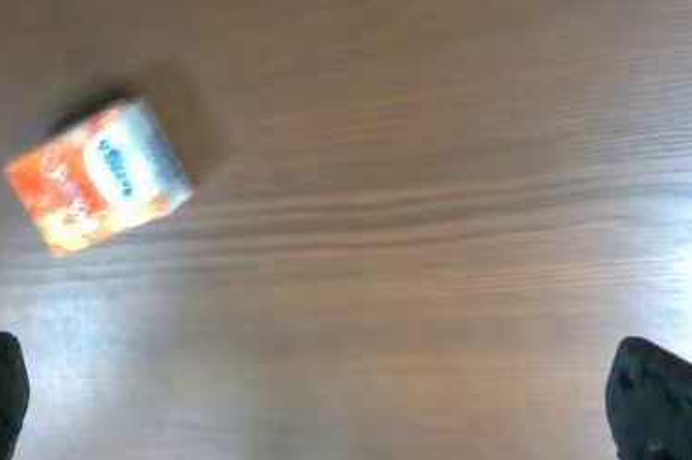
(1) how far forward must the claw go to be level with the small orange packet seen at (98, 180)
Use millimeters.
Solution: 171
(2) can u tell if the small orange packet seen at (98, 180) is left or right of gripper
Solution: left
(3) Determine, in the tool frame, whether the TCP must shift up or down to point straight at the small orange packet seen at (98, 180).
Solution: down
